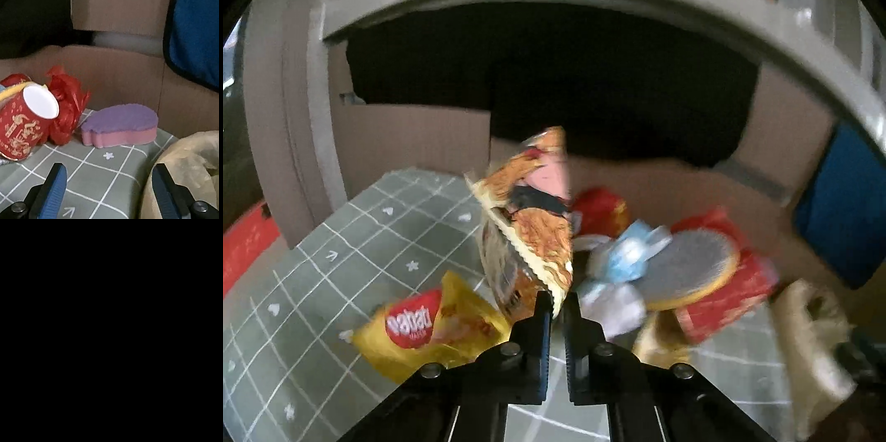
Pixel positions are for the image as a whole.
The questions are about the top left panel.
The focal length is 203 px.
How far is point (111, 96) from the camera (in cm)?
32.8
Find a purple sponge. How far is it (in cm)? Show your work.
Pixel: (123, 124)
Edges: (80, 129), (158, 121)
Span in the image = √((158 - 80)² + (129 - 121)²) = 78 px
True span ≈ 10.6 cm
Depth = focal length × true span / span in the image = 203 × 10.6 / 78 = 27.6 cm
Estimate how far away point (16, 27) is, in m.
0.309
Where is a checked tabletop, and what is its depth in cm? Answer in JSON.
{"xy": [97, 188], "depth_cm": 21.4}
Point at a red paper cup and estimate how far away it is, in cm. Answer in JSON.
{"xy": [21, 125], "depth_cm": 20.3}
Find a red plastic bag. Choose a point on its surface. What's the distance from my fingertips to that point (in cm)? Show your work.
Where the fingertips would meet: at (110, 170), depth ≈ 12.9 cm
Red plastic bag: at (67, 106), depth ≈ 25.4 cm
Forward = object depth - fingertip depth = 25.4 - 12.9 = 12.5 cm
Right of the fingertips ≈ -5.3 cm
Down from the fingertips ≈ -4.7 cm
Total distance = √(forward² + right² + down²) = √(12.5² + (-5.3)² + (-4.7)²) = 14.4 cm
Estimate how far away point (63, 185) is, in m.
0.113
